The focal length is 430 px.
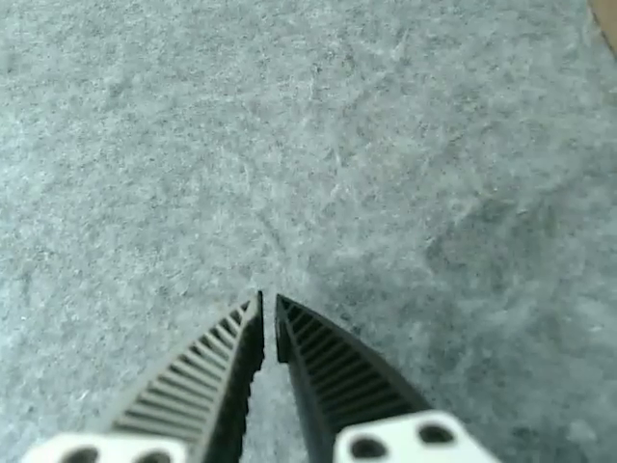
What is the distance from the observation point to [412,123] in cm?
19.0

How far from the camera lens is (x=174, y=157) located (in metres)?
0.20

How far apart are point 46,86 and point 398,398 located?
0.24 meters

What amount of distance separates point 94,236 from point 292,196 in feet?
0.30

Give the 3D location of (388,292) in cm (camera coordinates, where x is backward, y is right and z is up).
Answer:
(-16.8, 3.1, -2.2)

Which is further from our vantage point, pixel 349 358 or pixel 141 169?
pixel 141 169

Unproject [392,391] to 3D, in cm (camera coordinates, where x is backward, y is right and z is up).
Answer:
(-8.8, 1.7, -3.2)

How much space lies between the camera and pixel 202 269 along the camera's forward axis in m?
0.18

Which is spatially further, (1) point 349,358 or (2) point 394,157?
(2) point 394,157

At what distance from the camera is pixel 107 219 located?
0.657ft

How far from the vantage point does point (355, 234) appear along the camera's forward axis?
178mm

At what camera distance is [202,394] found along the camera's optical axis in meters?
0.09

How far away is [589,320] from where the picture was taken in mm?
153

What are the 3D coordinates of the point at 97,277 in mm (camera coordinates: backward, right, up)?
(-192, -92, -19)

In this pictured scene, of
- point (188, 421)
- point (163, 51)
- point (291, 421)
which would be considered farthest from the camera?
point (163, 51)

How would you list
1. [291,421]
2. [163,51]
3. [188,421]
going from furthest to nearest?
1. [163,51]
2. [291,421]
3. [188,421]

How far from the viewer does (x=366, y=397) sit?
88 millimetres

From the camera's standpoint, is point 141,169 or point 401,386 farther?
point 141,169

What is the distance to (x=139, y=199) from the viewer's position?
202 millimetres

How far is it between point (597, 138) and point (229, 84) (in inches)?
6.39

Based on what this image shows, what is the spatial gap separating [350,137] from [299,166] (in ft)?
0.09

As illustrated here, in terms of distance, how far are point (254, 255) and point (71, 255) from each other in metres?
0.09

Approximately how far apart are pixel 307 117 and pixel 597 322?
0.14m
